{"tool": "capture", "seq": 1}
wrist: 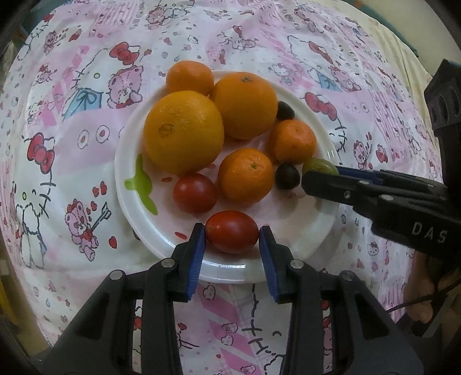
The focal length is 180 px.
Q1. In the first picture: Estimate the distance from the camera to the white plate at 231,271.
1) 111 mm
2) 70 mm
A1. 1

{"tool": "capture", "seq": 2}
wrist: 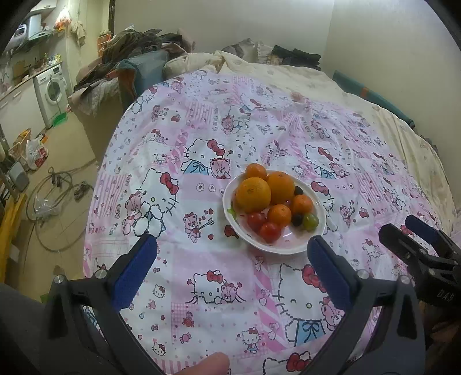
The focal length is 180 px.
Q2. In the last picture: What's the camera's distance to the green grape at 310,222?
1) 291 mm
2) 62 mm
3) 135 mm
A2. 1

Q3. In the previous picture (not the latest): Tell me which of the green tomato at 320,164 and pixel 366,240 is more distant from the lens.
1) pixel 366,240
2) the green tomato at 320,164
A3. 1

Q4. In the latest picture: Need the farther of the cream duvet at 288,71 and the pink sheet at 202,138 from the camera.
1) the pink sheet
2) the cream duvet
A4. 2

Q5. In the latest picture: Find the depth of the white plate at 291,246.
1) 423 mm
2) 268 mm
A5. 2

